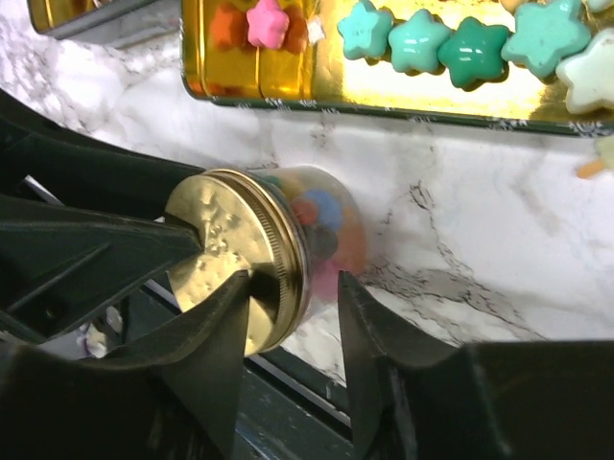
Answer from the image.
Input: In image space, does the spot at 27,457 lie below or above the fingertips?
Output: below
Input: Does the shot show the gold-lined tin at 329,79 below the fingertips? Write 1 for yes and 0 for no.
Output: 0
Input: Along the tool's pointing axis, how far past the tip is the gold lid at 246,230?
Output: about 0.6 in
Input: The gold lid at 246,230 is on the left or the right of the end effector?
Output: left
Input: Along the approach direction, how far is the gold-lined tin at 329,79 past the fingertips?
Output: about 3.7 in
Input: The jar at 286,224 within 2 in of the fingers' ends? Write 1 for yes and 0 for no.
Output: 1
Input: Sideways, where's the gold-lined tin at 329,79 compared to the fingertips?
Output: 0.7 in to the right
